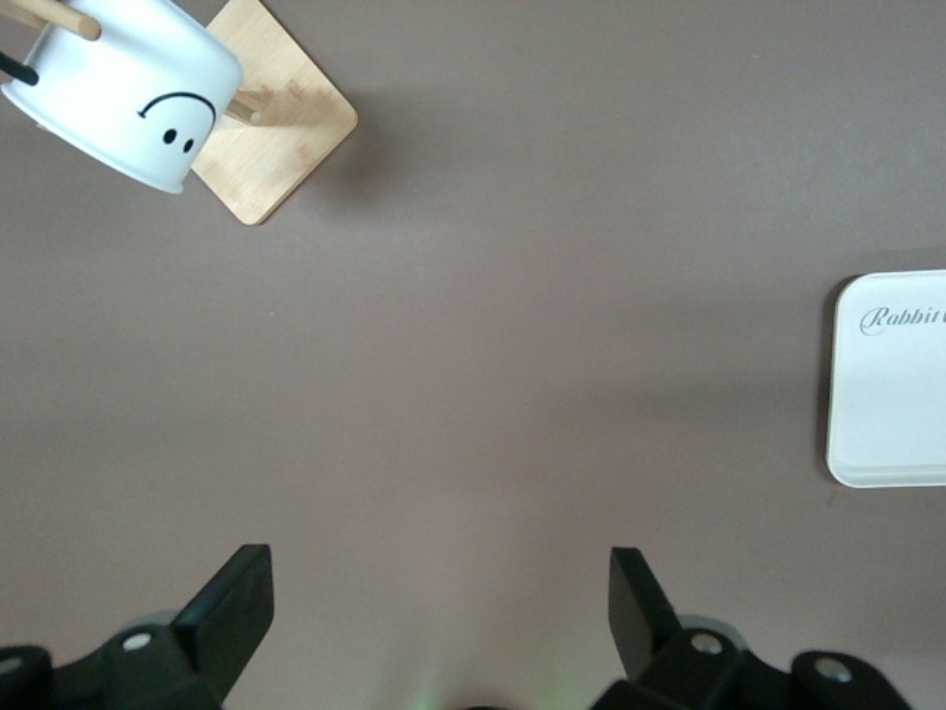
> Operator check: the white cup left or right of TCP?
left
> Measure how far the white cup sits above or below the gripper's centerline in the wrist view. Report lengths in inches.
up: 7.4in
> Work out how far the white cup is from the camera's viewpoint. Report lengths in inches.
about 11.6in
